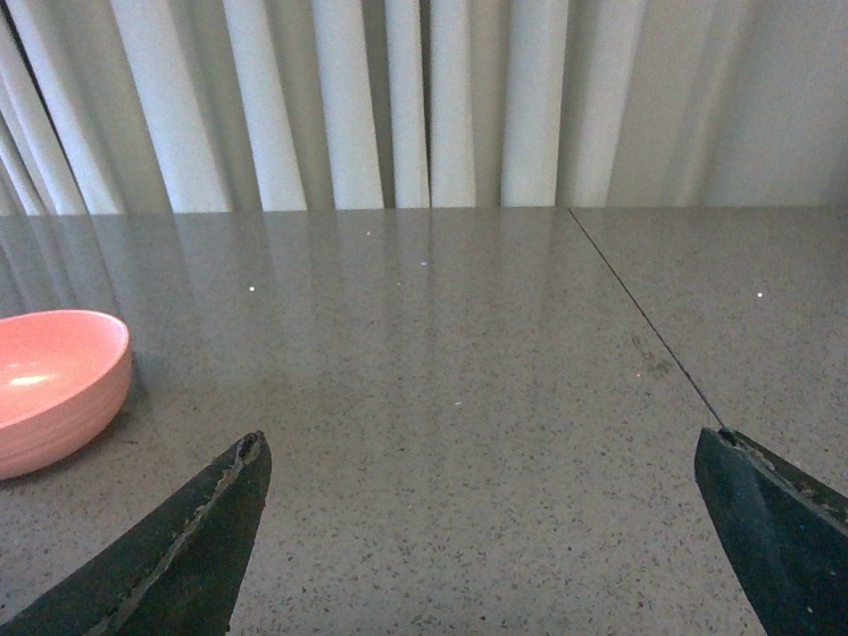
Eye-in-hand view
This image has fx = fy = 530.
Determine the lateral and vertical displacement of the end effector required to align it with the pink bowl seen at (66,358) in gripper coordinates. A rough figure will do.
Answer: Left 10 inches / down 5 inches.
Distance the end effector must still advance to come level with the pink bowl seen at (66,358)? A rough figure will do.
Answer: Around 9 inches.
